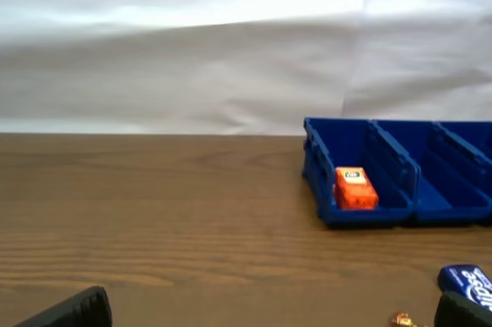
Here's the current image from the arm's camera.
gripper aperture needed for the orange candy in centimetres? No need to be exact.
5 cm.
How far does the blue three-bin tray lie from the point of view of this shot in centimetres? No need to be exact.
44 cm.
